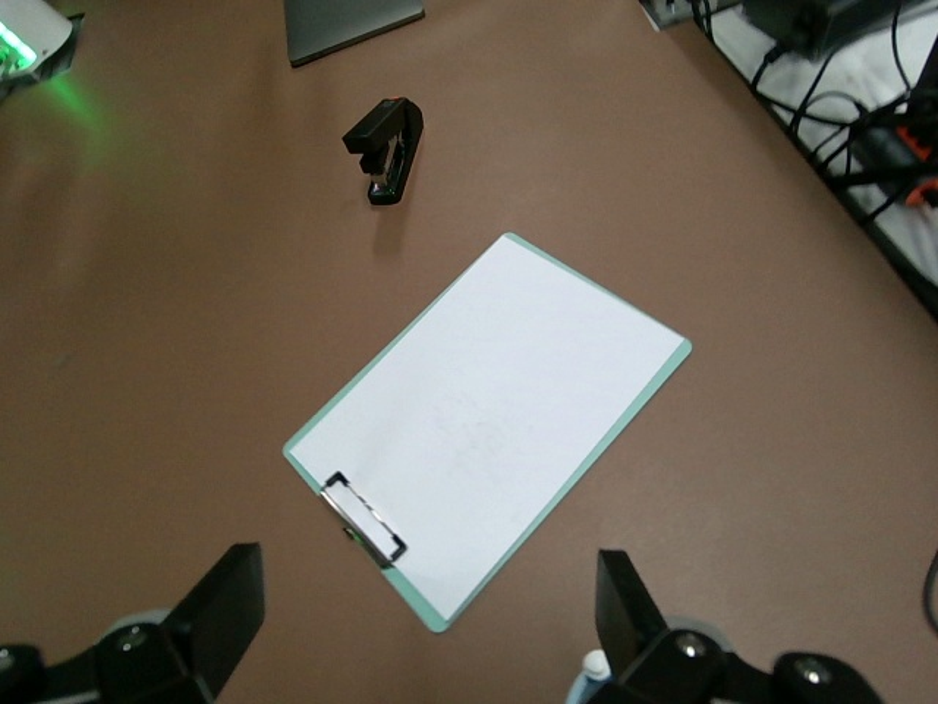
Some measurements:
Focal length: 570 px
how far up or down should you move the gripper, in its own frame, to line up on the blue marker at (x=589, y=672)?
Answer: 11.5cm down
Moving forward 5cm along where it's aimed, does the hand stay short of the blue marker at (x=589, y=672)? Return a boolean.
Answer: true
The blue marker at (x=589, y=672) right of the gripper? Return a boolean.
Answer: true
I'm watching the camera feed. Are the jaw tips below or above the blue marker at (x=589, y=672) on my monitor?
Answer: above
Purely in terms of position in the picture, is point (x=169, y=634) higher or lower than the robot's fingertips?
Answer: lower
